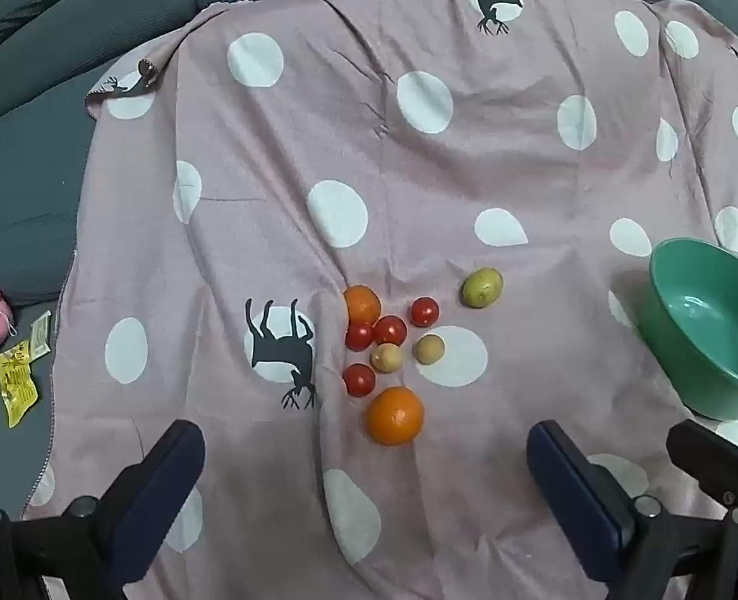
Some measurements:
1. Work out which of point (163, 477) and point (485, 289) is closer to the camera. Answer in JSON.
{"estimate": "point (163, 477)"}
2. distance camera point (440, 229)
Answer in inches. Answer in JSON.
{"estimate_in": 16.9}
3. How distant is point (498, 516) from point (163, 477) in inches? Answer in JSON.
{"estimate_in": 8.6}
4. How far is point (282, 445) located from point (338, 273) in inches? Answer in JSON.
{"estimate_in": 7.2}
